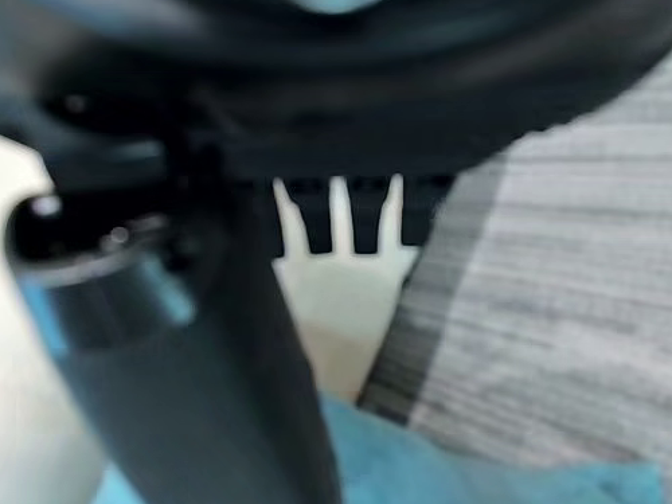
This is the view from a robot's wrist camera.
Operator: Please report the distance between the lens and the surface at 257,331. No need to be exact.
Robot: 7 cm
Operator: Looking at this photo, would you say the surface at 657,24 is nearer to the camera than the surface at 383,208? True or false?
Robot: true
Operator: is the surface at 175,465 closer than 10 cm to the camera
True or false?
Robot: true
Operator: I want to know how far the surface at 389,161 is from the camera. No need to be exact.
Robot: 6 cm
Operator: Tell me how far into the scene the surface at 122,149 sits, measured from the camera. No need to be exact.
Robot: 6 cm
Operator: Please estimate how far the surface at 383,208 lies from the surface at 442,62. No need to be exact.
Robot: 7 cm
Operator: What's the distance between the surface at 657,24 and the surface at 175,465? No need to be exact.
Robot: 10 cm
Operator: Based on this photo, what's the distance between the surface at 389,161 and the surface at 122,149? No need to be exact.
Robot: 4 cm
